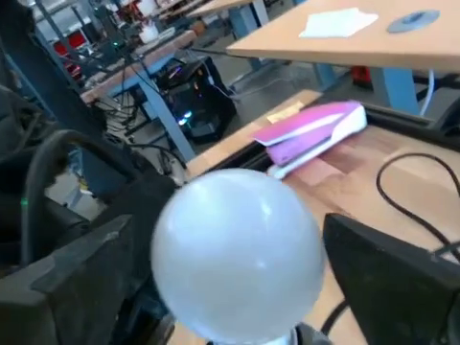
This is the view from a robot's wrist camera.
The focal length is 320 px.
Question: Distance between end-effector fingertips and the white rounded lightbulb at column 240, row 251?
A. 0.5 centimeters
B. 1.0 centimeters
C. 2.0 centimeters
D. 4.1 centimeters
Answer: C

